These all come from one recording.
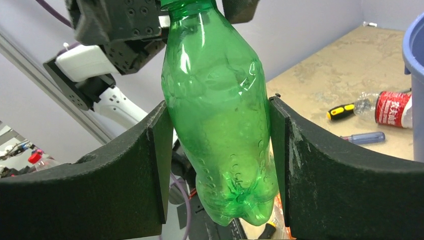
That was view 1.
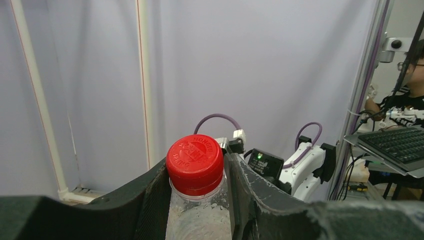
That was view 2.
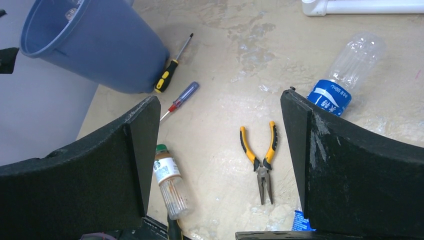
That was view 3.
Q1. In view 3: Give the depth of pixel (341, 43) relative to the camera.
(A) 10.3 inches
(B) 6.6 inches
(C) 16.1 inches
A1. (C) 16.1 inches

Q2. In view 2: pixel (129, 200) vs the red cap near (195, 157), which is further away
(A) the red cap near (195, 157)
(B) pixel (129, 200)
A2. (A) the red cap near (195, 157)

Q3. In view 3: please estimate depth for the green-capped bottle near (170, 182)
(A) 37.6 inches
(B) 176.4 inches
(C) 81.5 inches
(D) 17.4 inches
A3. (D) 17.4 inches

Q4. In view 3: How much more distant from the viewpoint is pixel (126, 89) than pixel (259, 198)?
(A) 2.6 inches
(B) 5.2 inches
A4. (B) 5.2 inches

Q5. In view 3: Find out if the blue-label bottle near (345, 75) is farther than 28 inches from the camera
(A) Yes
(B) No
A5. (B) No

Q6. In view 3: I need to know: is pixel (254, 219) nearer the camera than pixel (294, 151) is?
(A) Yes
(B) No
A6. (B) No

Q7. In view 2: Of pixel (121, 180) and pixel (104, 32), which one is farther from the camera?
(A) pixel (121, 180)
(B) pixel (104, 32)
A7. (A) pixel (121, 180)

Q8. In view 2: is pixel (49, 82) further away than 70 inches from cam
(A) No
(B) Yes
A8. (A) No

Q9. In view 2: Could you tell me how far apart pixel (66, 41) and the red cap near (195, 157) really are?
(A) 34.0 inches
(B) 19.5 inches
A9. (A) 34.0 inches

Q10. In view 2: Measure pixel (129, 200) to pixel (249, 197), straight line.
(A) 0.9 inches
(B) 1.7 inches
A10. (B) 1.7 inches

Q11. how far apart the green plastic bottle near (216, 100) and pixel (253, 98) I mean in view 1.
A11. 0.9 inches.

